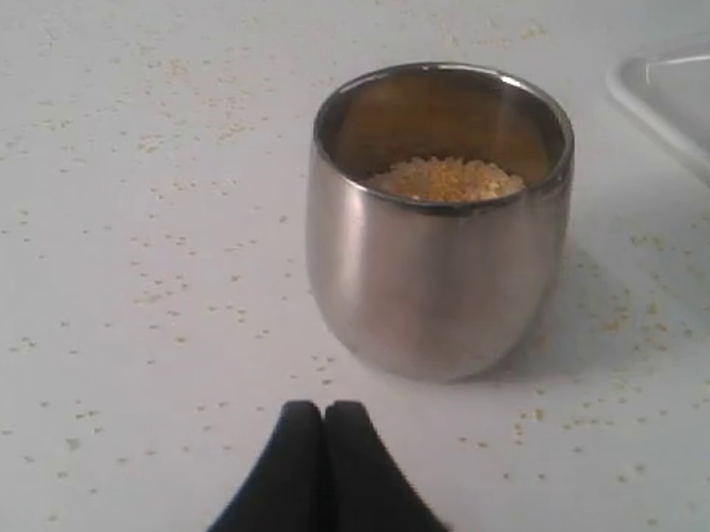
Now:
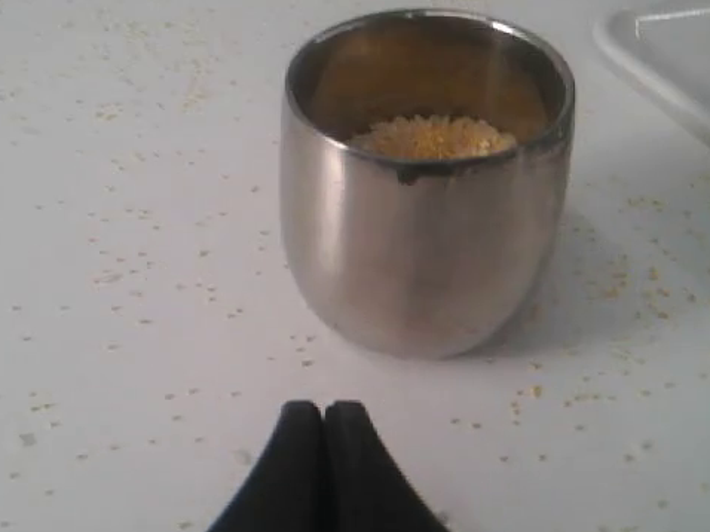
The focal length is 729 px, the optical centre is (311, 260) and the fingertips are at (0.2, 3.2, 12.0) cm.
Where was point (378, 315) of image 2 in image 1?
[392, 340]
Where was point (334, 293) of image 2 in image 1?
[353, 319]
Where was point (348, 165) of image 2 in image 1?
[368, 204]
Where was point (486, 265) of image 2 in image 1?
[491, 296]
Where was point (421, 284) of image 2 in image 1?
[432, 313]
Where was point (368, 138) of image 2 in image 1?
[388, 177]
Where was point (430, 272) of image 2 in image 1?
[440, 302]
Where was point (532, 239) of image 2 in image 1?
[534, 274]
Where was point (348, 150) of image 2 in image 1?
[367, 192]
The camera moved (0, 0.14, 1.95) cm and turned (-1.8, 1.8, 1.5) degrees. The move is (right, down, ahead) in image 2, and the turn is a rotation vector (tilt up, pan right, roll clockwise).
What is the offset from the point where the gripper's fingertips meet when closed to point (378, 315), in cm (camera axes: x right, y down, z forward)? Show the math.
Same point in image 1: (392, 340)
Lens distortion: small
Corrected for the turn = (392, 340) rotated by (1.8, -1.8, -1.5) degrees = (370, 315)
Shift in x = 370 - 378 = -8 px, too small to triangulate
Depth by eye ≈ 18.4 cm
Right of the camera = (x - centre x) × depth / focal length = (378 - 311) × 18.4 / 729 = 1.7 cm
Down from the camera = (y - centre y) × depth / focal length = (315 - 260) × 18.4 / 729 = 1.4 cm
Offset = (right, down, depth) - fingertips = (1.7, 1.4, 18.4) - (0.2, 3.2, 12.0) = (1.5, -1.8, 6.4) cm
Between the fingers? no
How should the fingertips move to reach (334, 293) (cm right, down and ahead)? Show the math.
Same point in image 1: (353, 319)
Lens distortion: small
Corrected for the turn = (353, 319) rotated by (1.8, -1.8, -1.5) degrees = (331, 295)
Shift in x = 331 - 334 = -3 px, too small to triangulate
Depth by eye ≈ 18.7 cm
Right of the camera = (x - centre x) × depth / focal length = (334 - 311) × 18.7 / 729 = 0.6 cm
Down from the camera = (y - centre y) × depth / focal length = (293 - 260) × 18.7 / 729 = 0.8 cm
Offset = (right, down, depth) - fingertips = (0.6, 0.8, 18.7) - (0.2, 3.2, 12.0) = (0.4, -2.4, 6.7) cm
Between the fingers? no
